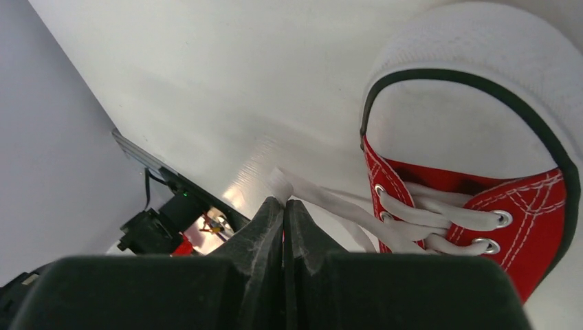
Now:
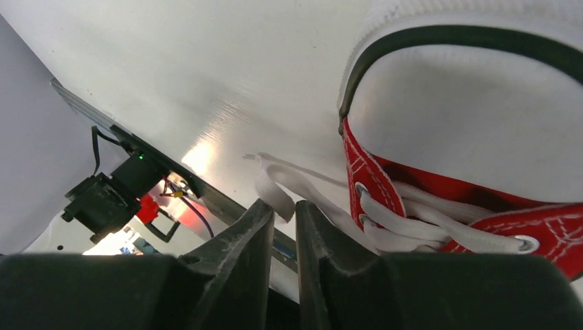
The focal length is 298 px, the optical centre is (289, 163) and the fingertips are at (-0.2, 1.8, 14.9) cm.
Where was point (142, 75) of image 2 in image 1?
[196, 119]
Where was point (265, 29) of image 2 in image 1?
[302, 77]
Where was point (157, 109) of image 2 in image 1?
[205, 149]
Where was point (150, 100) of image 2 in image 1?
[200, 141]
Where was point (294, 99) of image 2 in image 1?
[325, 131]
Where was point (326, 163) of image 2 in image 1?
[353, 185]
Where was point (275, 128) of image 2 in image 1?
[309, 158]
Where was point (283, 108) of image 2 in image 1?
[316, 140]
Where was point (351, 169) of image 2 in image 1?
[372, 175]
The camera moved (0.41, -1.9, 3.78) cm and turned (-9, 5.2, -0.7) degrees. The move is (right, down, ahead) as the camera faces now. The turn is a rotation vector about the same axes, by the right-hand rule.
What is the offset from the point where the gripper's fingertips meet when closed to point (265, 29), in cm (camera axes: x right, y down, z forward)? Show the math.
In image 1: (302, 77)
Lens distortion: small, but the point shifts too little to triangulate reliably
Depth ≈ 14.0 cm
Right of the camera = (x − centre x) × depth / focal length = (265 − 289) × 14.0 / 298 = -1.1 cm
Down from the camera = (y − centre y) × depth / focal length = (29 − 163) × 14.0 / 298 = -6.3 cm
From the fingertips = (right, down, depth) − fingertips = (-1.1, -6.3, 14.0) − (-0.2, 1.8, 14.9) = (-0.9, -8.1, -0.9) cm
If I closed now, would that point be between the fingertips? no
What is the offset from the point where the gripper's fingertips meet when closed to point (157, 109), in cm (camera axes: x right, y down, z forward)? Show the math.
In image 1: (205, 149)
Lens distortion: small, but the point shifts too little to triangulate reliably
Depth ≈ 31.9 cm
Right of the camera ≈ -14.3 cm
Down from the camera ≈ -5.9 cm
From the fingertips = (right, down, depth) − fingertips = (-14.3, -5.9, 31.9) − (-0.2, 1.8, 14.9) = (-14.1, -7.7, 17.0) cm
If I closed now, would that point be between the fingertips? no
